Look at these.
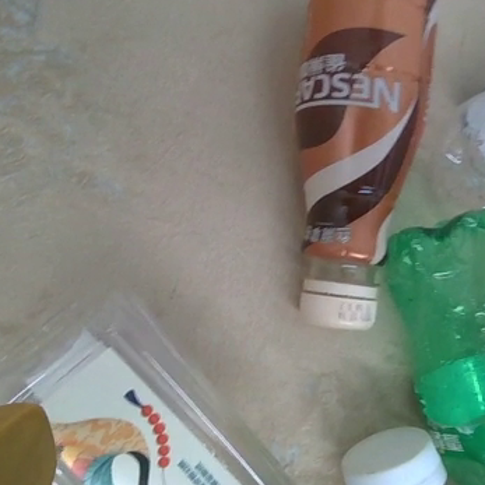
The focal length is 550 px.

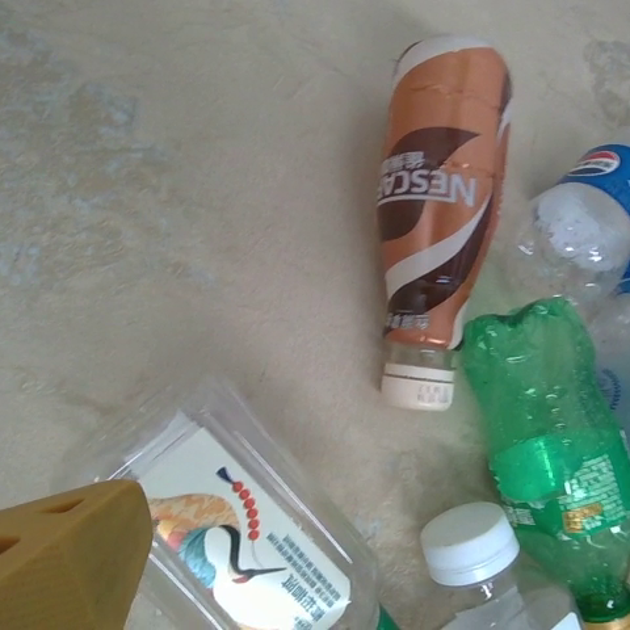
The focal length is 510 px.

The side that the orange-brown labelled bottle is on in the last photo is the right.
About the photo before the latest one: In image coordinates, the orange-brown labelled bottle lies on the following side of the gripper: right.
